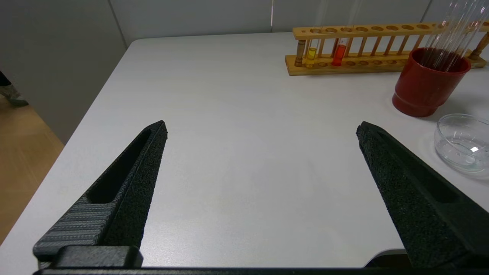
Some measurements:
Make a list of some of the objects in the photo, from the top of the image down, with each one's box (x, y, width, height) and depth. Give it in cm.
- test tube: [332, 0, 30, 66], 49.5 cm
- test tube: [304, 0, 25, 68], 51.8 cm
- wooden test tube rack: [285, 21, 204, 55], 51.6 cm
- red cup: [392, 48, 79, 69], 38.2 cm
- clear glass dish: [434, 114, 55, 61], 37.2 cm

